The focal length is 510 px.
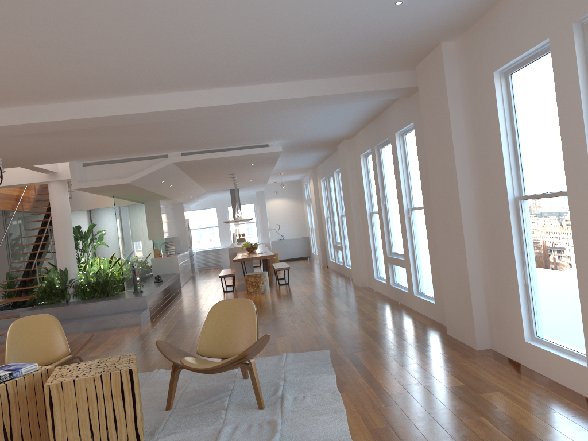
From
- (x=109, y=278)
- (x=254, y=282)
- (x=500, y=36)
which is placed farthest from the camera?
(x=254, y=282)

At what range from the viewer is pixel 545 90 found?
11.6ft

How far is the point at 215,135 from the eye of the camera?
7313mm

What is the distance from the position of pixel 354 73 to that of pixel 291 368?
301cm

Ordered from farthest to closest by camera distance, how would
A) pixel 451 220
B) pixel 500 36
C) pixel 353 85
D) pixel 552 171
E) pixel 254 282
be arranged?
pixel 254 282, pixel 353 85, pixel 451 220, pixel 500 36, pixel 552 171

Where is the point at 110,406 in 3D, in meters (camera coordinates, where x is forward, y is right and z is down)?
(3.29, -1.18, 1.20)

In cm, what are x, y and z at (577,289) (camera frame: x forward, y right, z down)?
(340, 189, 46)

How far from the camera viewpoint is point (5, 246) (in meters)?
13.4

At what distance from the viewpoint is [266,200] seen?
1780 centimetres

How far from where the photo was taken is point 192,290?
1201 cm

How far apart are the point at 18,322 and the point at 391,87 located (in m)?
4.41

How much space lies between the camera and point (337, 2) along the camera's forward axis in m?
3.46

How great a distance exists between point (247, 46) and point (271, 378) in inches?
111

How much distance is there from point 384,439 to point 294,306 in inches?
201

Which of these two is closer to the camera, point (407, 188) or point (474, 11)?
point (474, 11)

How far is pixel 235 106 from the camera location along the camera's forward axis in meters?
5.37

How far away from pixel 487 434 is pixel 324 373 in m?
1.73

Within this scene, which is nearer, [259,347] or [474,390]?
[474,390]

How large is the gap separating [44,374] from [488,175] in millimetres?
3758

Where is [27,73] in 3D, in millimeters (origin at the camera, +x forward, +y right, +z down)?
(4123, -2160, -1193)

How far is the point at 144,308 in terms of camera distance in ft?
28.6

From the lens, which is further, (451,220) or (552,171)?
(451,220)

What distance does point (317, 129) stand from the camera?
7.83m
